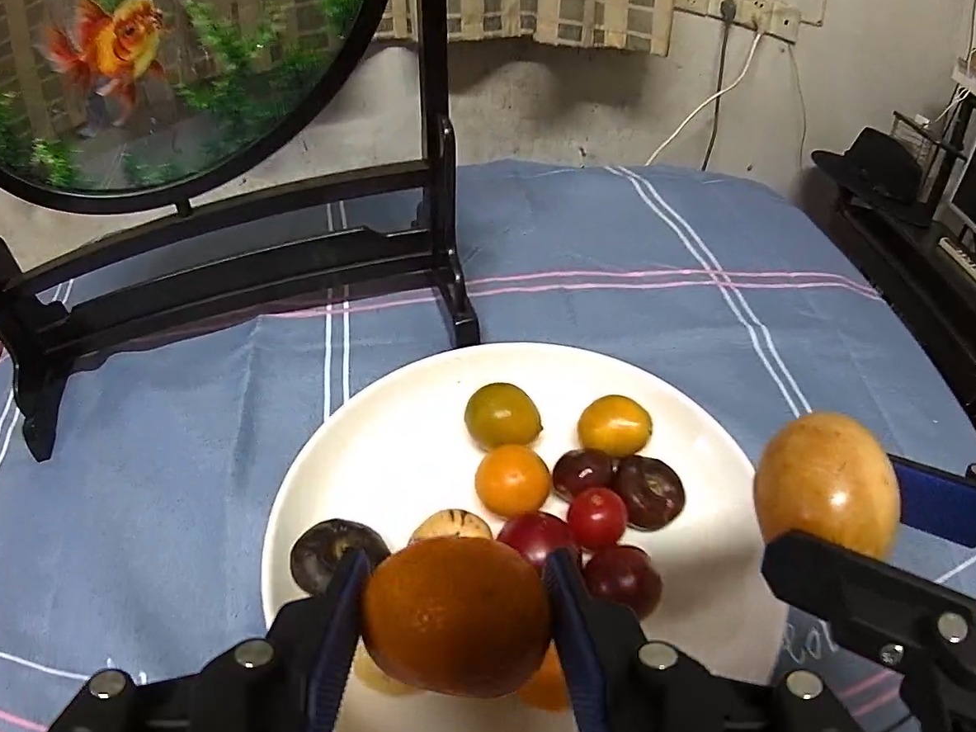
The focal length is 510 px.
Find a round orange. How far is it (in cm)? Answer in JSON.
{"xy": [511, 473], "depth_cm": 24.1}
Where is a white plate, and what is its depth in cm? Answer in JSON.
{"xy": [392, 458], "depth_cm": 27.5}
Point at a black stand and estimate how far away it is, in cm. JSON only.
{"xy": [48, 342], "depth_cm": 30.9}
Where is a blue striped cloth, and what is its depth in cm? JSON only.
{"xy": [121, 551], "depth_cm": 24.7}
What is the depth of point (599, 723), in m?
0.069
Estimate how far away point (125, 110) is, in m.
0.209
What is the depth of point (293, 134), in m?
0.257
